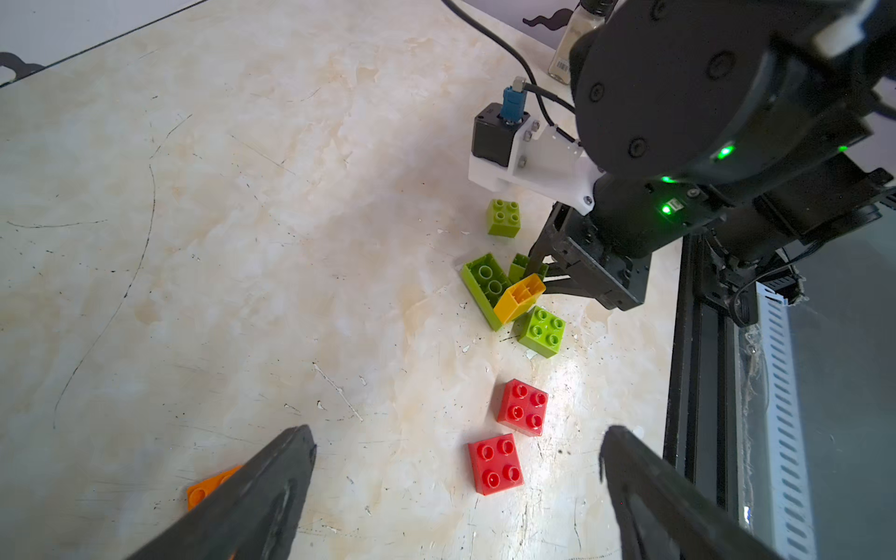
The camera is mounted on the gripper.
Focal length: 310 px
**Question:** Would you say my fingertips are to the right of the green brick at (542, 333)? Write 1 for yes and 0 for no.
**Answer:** 0

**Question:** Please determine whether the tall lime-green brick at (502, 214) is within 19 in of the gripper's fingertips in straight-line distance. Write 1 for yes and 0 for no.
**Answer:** 1

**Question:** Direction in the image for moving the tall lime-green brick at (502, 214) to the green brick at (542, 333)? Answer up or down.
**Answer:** down

